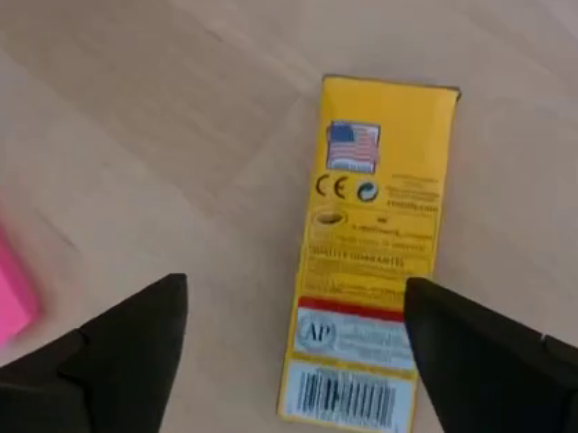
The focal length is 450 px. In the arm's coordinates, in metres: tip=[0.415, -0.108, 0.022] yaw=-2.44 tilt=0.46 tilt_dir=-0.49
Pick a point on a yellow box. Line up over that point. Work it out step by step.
Yellow box: pixel (369, 246)
Spot straight below the gripper: (299, 289)
Offset right in the picture ≈ 0.019 m
Offset up in the picture ≈ 0.012 m
Picture right, in the arm's axes = (cos(yaw), sin(yaw)) = (cos(-2.44), sin(-2.44)) = (-0.764, -0.645)
Picture up, in the arm's axes = (-sin(yaw), cos(yaw)) = (0.645, -0.764)
Move = offset right * picture right + offset up * picture up = 0.019 * (-0.764, -0.645) + 0.012 * (0.645, -0.764) = (-0.007, -0.021) m
Target = tip + move = (0.415, -0.108) + (-0.007, -0.021) = (0.408, -0.129) m
Length of the move = sqrt((-0.007)^2 + (-0.021)^2) = 0.022 m
Lined up before the move (within 0.02 m)? 0.022 >= 0.02, so no
